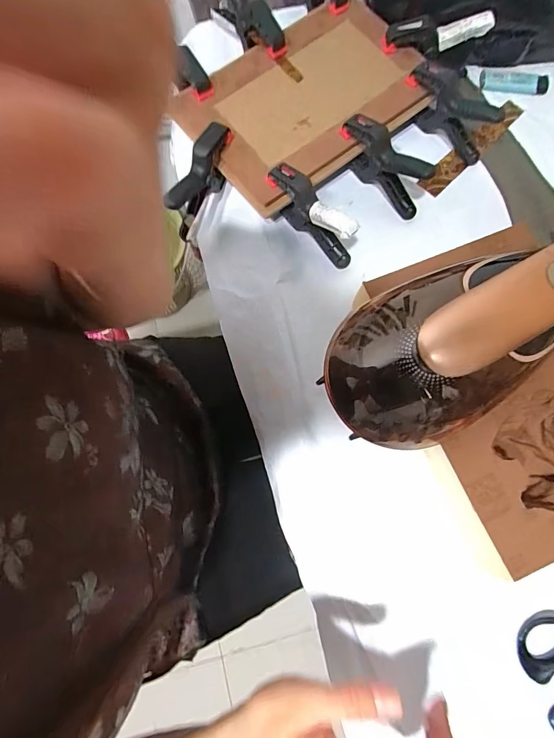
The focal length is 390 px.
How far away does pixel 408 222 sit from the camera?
423 millimetres

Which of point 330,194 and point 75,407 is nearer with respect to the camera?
point 75,407

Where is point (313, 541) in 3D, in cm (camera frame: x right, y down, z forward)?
(3.5, 16.9, 38.6)

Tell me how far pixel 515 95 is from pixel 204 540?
0.617 metres

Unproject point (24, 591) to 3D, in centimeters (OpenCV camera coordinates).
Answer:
(-11.4, 10.1, 17.8)

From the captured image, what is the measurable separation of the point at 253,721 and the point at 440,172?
20.43 inches

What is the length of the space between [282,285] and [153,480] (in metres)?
0.220

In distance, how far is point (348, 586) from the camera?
366 mm

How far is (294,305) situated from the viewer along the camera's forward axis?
1.284 feet

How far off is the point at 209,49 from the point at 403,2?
237 mm

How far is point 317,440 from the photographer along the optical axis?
1.236 feet

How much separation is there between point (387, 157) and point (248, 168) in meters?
0.137

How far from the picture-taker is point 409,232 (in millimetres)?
420

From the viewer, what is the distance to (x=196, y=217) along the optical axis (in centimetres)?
41.1

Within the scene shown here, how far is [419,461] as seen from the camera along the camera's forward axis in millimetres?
356

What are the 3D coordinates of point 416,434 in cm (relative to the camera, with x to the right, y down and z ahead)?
(9.3, 4.4, 26.3)

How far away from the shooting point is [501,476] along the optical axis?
30.0 centimetres

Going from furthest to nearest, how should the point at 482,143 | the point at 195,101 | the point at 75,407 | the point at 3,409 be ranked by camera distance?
the point at 482,143 > the point at 195,101 > the point at 75,407 > the point at 3,409

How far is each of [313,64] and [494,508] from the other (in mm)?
468

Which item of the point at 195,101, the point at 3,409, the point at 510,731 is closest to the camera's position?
the point at 3,409

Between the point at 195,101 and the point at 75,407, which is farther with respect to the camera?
the point at 195,101

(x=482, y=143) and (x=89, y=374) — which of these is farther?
(x=482, y=143)

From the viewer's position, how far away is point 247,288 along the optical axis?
414 mm
